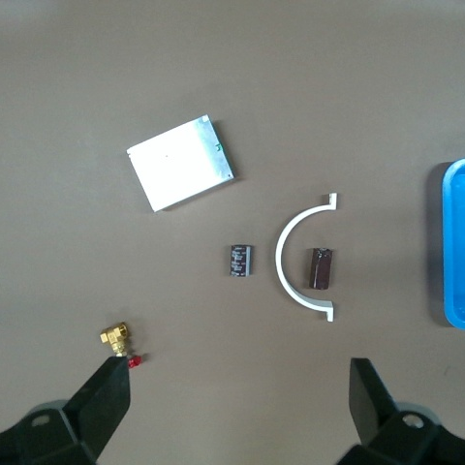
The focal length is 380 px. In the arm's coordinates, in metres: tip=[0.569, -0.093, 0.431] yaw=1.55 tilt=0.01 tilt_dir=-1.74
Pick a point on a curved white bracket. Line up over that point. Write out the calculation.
Curved white bracket: at (321, 305)
Spot straight below the gripper: (259, 251)
Gap right in the image: about 0.095 m
Gap up in the image: about -0.084 m
Image right, in the arm's axes = (cos(yaw), sin(yaw)) = (cos(1.55), sin(1.55)) = (0.021, 1.000)
Image up, in the arm's axes = (-sin(yaw), cos(yaw)) = (-1.000, 0.021)
Move = gap right * image right + gap up * image up = 0.095 * (0.021, 1.000) + (-0.084) * (-1.000, 0.021) = (0.086, 0.093) m
Goal = tip + move = (0.569, -0.093) + (0.086, 0.093) = (0.655, 0.000) m
Length of the move = sqrt(0.086^2 + 0.093^2) = 0.127 m
Lined up before moving (within 0.02 m)? 0.127 >= 0.02, so no
